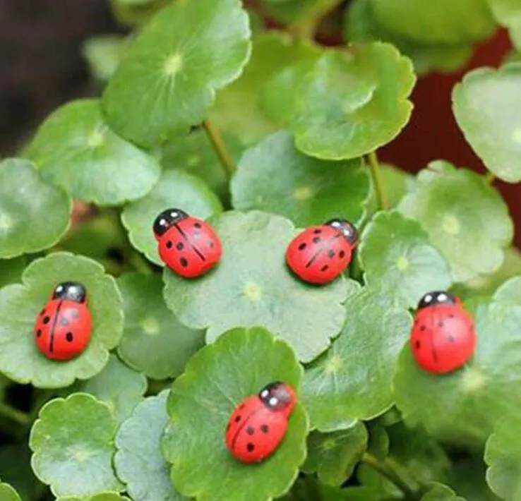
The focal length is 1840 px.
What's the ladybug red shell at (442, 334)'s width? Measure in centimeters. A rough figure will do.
It's about 1cm across.

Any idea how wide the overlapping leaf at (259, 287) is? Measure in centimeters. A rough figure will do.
Looks like 3cm.

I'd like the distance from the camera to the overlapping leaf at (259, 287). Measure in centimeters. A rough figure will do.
Close to 28cm.

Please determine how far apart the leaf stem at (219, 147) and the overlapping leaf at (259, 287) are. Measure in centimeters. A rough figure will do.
5cm or so.

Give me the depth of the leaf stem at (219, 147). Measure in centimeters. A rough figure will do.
It's 32cm away.

